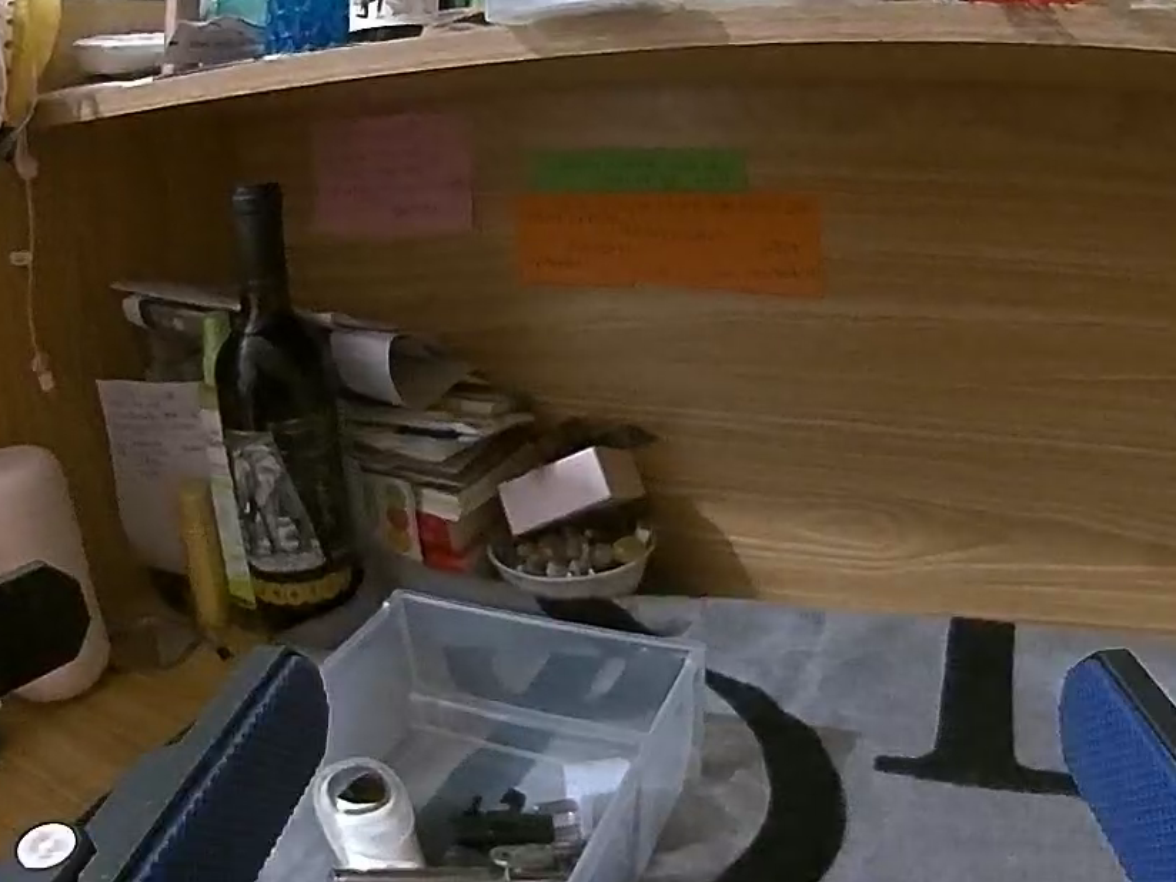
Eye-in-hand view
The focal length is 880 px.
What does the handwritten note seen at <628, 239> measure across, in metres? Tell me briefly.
Just about 0.059 metres.
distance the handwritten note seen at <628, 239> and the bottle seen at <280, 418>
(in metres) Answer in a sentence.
It comes to 0.244 metres.
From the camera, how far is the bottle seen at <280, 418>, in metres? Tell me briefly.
Depth: 0.449 metres.
